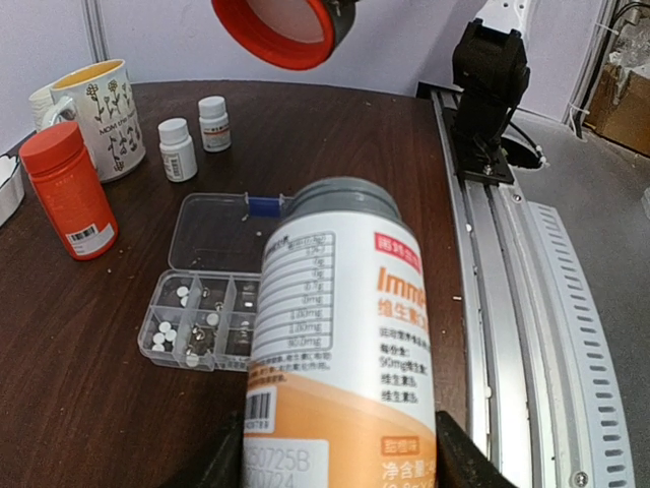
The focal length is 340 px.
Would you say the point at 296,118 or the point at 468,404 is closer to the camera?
the point at 468,404

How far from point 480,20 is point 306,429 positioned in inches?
16.00

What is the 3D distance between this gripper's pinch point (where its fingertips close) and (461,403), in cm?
12.2

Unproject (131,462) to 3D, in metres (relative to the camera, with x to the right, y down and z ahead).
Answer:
(-0.113, 0.115, 0.143)

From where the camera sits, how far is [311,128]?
41.3 centimetres

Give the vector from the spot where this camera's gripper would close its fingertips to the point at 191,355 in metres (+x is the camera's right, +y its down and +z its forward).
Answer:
(-0.088, 0.008, 0.098)

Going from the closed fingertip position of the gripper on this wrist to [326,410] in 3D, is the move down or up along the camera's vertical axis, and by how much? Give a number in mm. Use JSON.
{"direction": "up", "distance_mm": 21}

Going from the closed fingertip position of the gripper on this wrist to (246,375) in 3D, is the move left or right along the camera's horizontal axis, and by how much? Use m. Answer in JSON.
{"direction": "left", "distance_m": 0.053}

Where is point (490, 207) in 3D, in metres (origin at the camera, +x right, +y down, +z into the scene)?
(0.158, -0.047, 0.321)

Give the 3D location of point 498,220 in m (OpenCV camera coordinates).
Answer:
(0.160, -0.034, 0.308)

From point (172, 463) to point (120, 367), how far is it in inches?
2.86

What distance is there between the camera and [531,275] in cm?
25.5

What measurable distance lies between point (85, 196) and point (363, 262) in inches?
9.40

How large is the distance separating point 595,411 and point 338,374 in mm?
220

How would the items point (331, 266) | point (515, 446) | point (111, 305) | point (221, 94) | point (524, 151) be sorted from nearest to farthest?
point (331, 266)
point (515, 446)
point (111, 305)
point (524, 151)
point (221, 94)

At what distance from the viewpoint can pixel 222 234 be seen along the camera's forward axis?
10.58 inches

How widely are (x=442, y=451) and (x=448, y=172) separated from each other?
0.334m

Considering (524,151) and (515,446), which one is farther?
(524,151)

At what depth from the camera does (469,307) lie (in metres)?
0.233

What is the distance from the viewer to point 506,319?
0.225 metres

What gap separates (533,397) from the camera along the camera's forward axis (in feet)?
0.603

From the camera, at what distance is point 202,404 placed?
174 mm

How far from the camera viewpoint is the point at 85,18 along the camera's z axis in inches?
19.43

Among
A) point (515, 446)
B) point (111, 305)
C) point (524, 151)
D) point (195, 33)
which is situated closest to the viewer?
point (515, 446)

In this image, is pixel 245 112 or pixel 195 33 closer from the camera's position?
pixel 245 112

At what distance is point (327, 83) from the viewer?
1.954 ft

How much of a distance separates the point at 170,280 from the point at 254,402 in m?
0.174
